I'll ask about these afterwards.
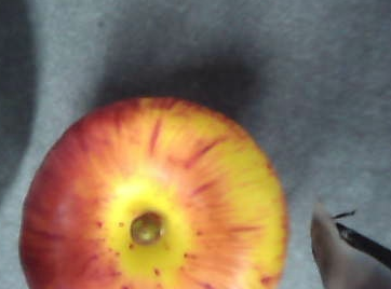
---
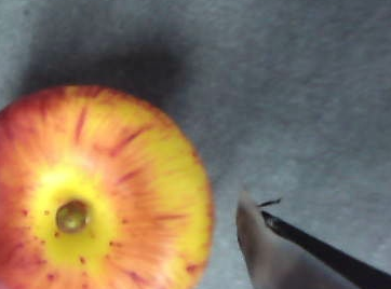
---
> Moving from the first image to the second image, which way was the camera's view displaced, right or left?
right
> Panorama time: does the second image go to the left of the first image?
no
